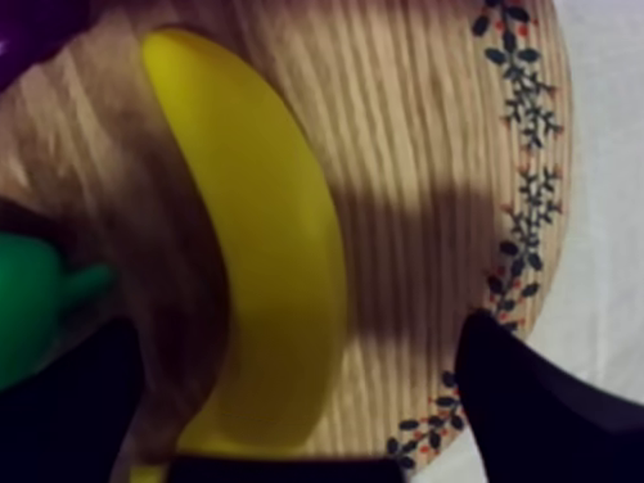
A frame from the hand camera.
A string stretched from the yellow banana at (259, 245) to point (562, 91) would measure 10.6 centimetres.
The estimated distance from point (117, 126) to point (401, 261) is 9.2 centimetres.
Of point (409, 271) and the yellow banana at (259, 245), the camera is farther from point (409, 271).
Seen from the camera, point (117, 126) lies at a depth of 12.5 centimetres.
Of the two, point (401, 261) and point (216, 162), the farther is point (401, 261).
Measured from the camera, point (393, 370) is 16.1 centimetres away.
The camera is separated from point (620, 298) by 19.2 centimetres.
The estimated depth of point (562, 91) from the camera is 14.0 centimetres.
